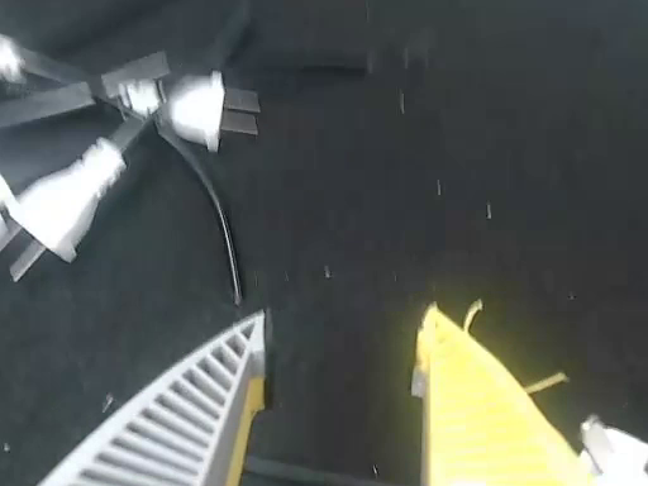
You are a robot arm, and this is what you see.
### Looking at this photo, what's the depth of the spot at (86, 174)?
Around 0.202 m.

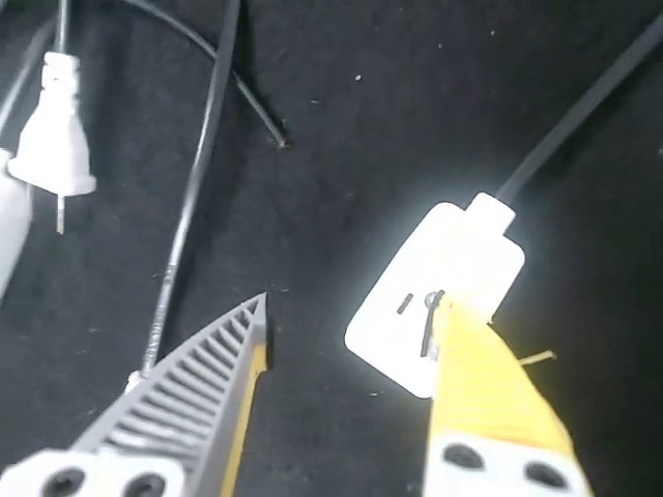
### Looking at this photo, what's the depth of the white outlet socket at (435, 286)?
Around 0.133 m.

